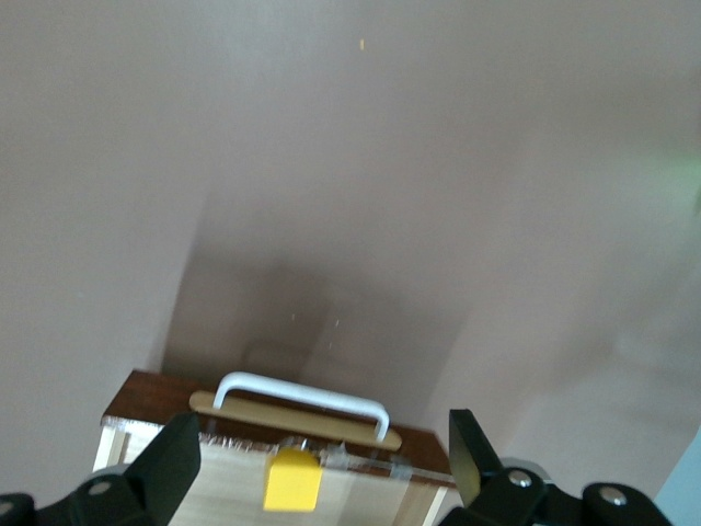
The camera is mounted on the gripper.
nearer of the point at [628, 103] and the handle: The handle
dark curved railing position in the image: Not in this picture
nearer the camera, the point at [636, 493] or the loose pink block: Not in frame
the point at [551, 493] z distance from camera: 101mm
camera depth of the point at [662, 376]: 636mm
